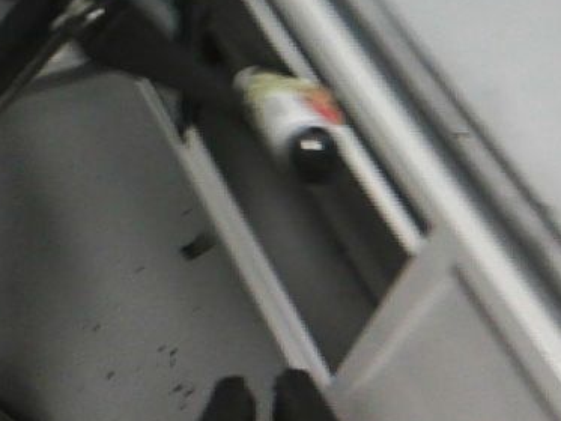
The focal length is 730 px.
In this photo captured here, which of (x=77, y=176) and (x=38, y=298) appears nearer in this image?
(x=38, y=298)

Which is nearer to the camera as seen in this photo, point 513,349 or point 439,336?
point 513,349

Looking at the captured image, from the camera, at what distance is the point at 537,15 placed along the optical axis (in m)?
0.263

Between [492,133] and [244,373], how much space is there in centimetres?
87.1

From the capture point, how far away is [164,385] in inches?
42.87

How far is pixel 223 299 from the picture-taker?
46.43 inches

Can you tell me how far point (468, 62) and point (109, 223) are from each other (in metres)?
0.995

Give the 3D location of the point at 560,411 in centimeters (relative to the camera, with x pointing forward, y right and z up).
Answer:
(32.6, 12.3, -8.8)

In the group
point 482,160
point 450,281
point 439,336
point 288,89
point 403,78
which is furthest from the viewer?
point 439,336

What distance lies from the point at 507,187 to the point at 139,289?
36.71 inches

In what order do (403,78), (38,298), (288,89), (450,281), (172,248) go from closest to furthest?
(288,89) < (403,78) < (450,281) < (38,298) < (172,248)

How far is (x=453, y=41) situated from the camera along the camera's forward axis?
1.017 ft

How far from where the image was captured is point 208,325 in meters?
1.152

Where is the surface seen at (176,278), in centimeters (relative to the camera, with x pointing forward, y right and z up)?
(119.0, -16.9, -11.1)

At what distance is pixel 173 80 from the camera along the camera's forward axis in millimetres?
243

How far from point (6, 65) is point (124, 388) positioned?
0.907 m

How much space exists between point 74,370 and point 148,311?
142mm

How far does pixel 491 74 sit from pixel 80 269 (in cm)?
97.8

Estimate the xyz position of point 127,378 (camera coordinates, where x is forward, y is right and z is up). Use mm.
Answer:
(1086, -228, -249)

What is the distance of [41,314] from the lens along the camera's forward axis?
1.119m

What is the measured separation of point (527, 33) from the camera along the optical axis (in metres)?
0.270

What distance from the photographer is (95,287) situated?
116.2 cm

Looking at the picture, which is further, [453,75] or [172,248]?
[172,248]
